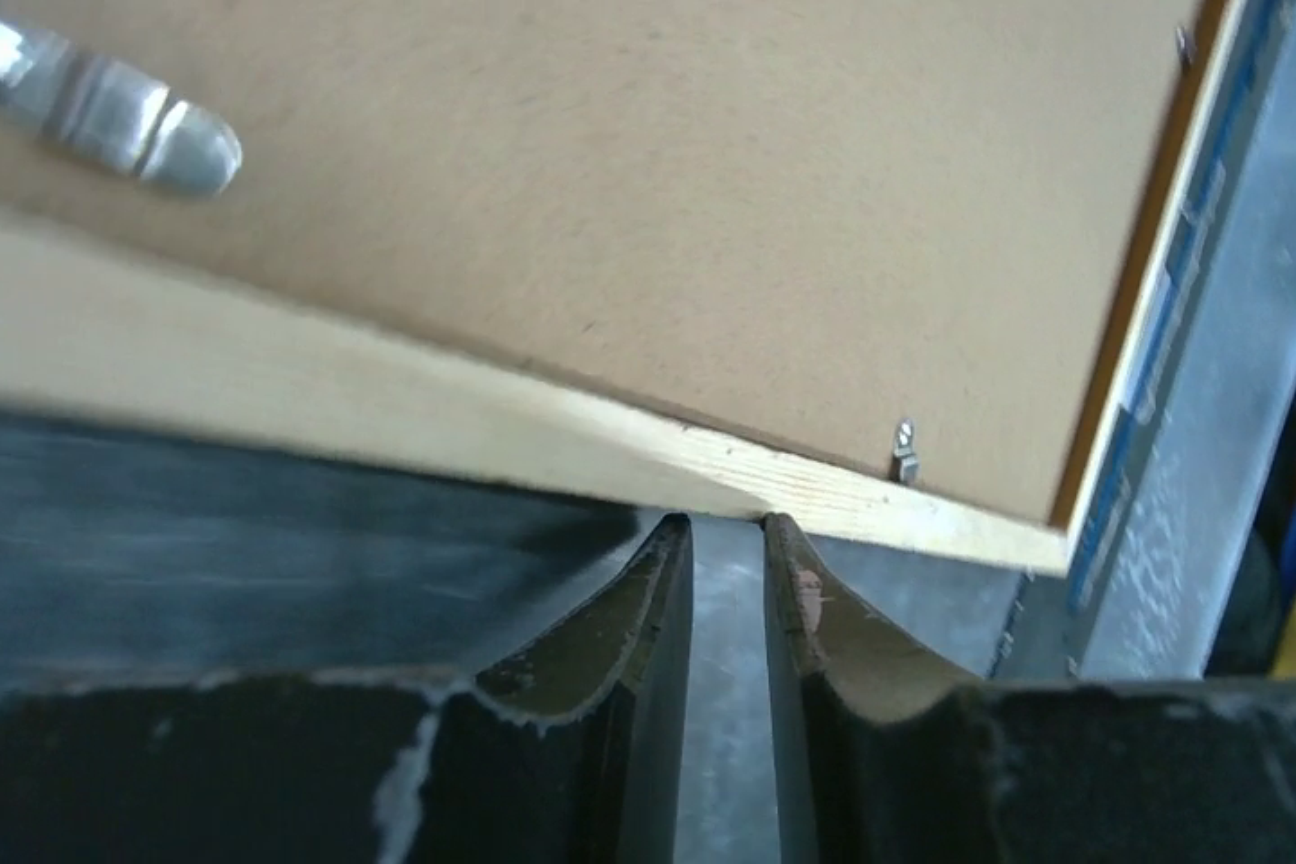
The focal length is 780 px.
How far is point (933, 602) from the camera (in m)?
0.262
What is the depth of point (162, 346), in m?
0.083
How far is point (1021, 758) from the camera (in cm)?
3.2
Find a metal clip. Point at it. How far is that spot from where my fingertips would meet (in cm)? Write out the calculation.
Where the fingertips would meet: pixel (725, 532), depth ≈ 14.9 cm
Metal clip: pixel (74, 94), depth ≈ 7.6 cm
Forward = object depth − fingertip depth = 7.6 − 14.9 = -7.3 cm
Right of the fingertips ≈ -6.4 cm
Down from the fingertips ≈ -5.2 cm
Straight-line distance = √(forward² + right² + down²) = √((-7.3)² + (-6.4)² + (-5.2)²) = 11.0 cm
